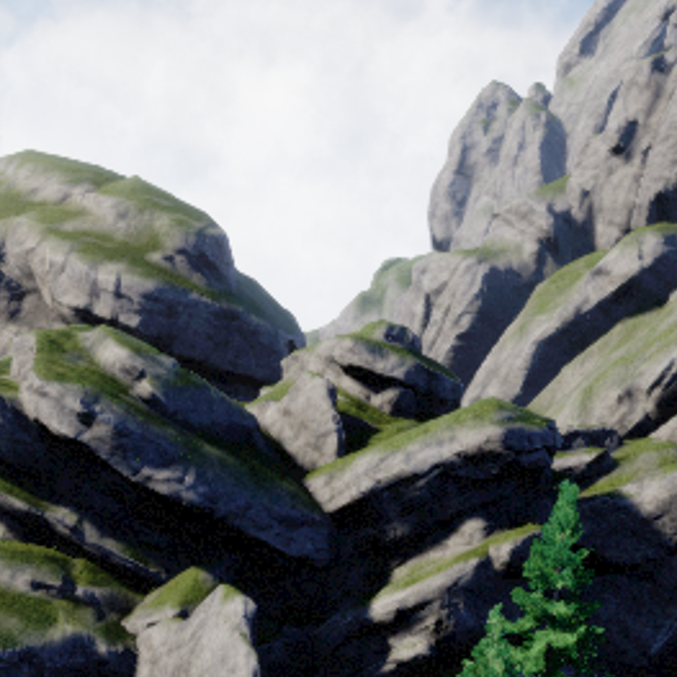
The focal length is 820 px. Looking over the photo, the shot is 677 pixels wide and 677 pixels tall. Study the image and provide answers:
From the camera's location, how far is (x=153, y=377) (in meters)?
38.9

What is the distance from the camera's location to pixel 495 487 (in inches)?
1443

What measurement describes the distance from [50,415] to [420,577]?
56.6 ft

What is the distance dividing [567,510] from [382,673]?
12171mm

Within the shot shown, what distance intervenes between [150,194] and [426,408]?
112 feet

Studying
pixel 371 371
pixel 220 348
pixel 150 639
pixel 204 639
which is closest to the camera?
pixel 204 639

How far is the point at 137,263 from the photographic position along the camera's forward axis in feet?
205

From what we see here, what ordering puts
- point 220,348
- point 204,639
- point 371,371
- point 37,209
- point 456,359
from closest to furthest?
point 204,639 < point 371,371 < point 220,348 < point 37,209 < point 456,359

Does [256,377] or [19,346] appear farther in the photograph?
[256,377]

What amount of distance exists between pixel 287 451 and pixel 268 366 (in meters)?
22.2

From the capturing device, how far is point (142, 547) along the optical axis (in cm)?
3775

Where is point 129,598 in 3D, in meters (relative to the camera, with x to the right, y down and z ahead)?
(-9.00, 11.55, 36.22)

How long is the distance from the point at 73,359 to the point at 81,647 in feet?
41.6

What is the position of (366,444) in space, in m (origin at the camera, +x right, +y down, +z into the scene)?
(1.54, 5.58, 41.87)

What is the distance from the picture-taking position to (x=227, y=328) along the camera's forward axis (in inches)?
2521

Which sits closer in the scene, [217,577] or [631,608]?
[217,577]

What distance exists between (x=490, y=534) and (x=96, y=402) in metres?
18.1

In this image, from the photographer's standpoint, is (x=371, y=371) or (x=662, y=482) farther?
(x=371, y=371)

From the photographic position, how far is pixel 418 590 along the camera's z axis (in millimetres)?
35424

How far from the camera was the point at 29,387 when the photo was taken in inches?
1458

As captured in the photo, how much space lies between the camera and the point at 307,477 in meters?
40.0

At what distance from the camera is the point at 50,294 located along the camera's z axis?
62762 millimetres

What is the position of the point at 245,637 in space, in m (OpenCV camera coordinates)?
(-3.44, 11.32, 30.33)
